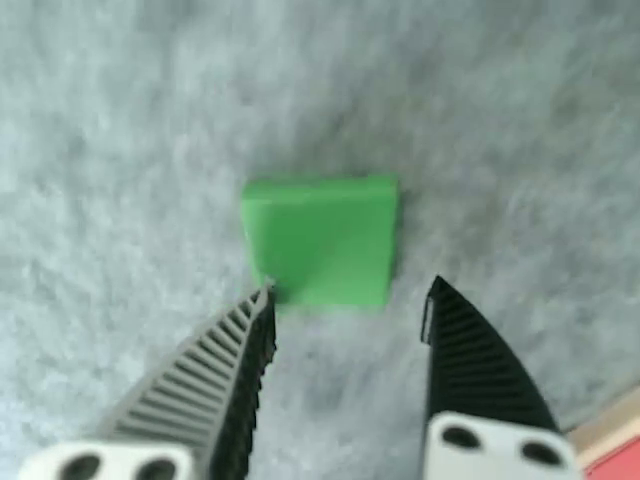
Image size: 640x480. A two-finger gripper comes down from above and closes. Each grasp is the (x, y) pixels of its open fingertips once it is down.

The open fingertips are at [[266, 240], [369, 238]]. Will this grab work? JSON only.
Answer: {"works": false, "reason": "too_narrow"}

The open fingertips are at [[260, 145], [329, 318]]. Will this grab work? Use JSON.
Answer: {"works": true}

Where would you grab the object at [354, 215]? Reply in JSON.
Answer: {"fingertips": [[205, 245], [431, 233]]}

